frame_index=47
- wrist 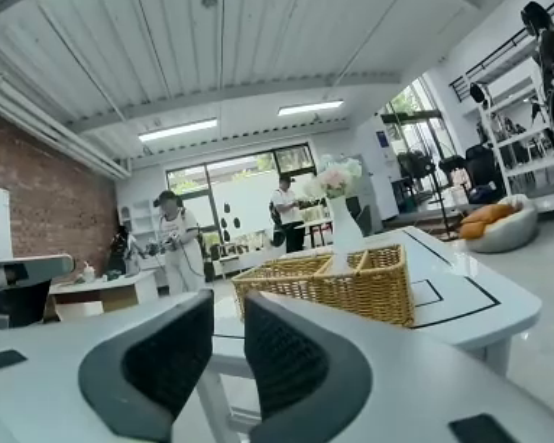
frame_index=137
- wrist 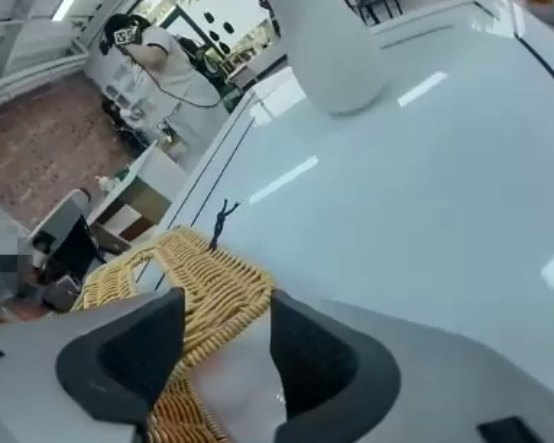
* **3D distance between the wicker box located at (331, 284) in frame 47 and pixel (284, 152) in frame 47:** 16.3 ft
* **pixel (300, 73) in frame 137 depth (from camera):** 0.7 ft
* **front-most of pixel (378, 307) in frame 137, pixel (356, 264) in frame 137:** pixel (378, 307) in frame 137
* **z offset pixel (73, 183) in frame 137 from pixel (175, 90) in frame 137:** 3.0 ft
